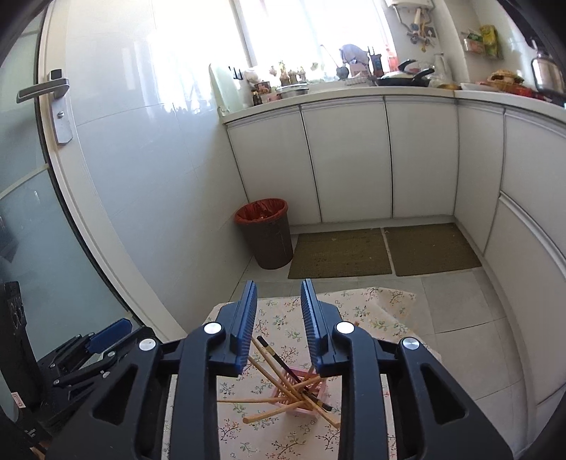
more distant of the point at <358, 171> / the point at <128, 96>: The point at <358, 171>.
closer to camera (the point at <380, 155> vs the point at <263, 401>): The point at <263, 401>.
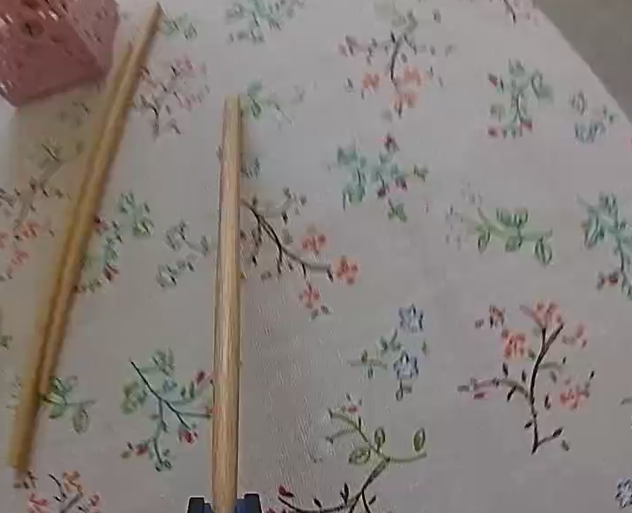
more distant of the point at <56, 366> / the point at <536, 46>: The point at <536, 46>.
closer to camera (the point at <65, 314> vs the point at <590, 421>): The point at <590, 421>.
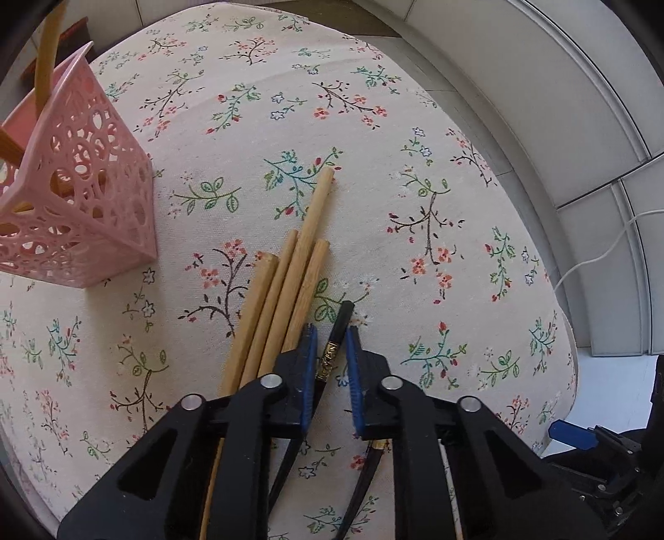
more distant of the point at <489, 143> / the point at <372, 288>: The point at <489, 143>.
closer to camera (the point at <293, 458> vs the point at <199, 175>): The point at <293, 458>.
